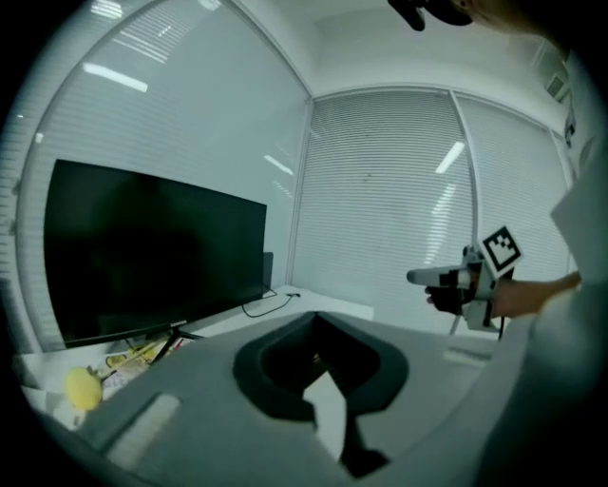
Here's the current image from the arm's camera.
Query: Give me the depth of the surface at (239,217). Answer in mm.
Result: 504 millimetres.
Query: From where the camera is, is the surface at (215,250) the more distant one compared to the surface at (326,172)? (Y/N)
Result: N.
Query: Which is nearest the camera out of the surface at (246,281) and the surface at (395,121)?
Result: The surface at (246,281).
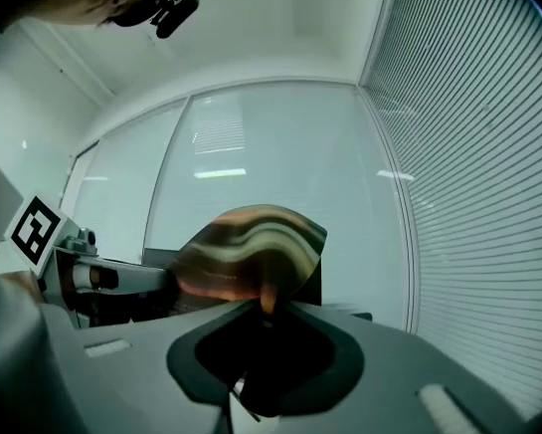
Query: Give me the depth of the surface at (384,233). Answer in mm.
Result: 580 millimetres.
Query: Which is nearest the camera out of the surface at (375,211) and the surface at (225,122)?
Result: The surface at (375,211).
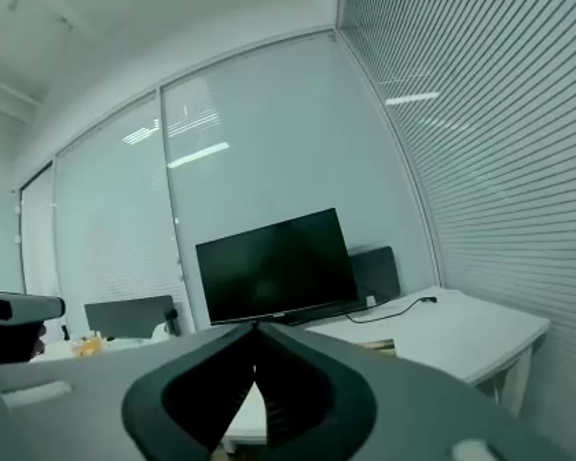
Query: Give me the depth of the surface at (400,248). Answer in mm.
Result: 1050 millimetres.
